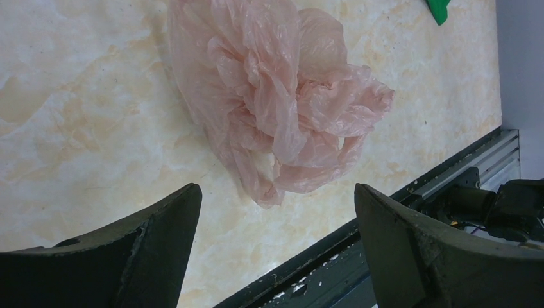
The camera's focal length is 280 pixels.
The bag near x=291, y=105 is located 6.5 cm from the end effector's fingertips.
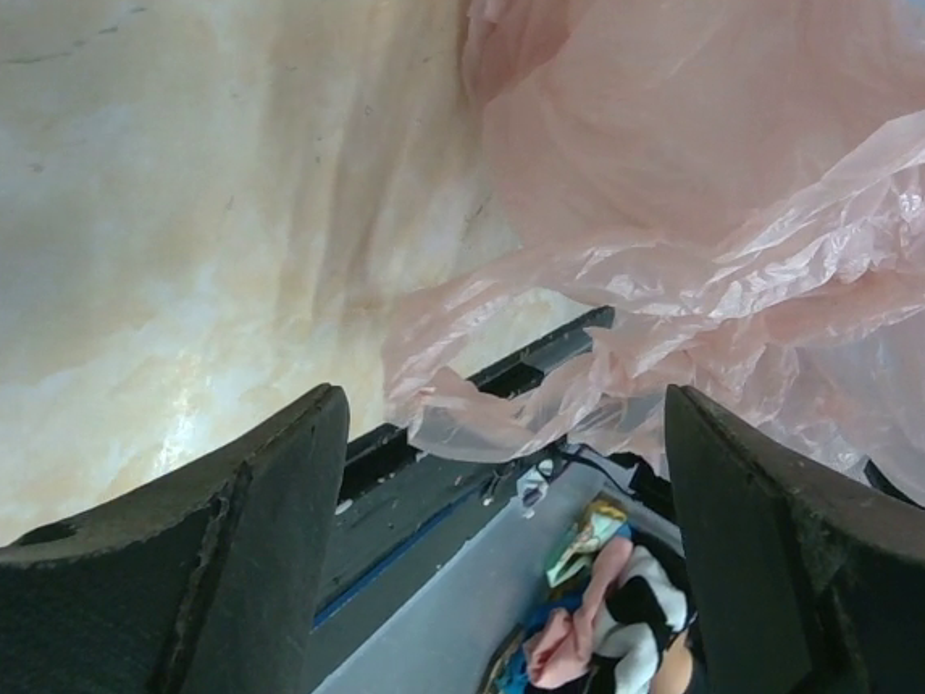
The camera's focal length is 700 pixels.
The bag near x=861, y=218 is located 9.7 cm from the end effector's fingertips.
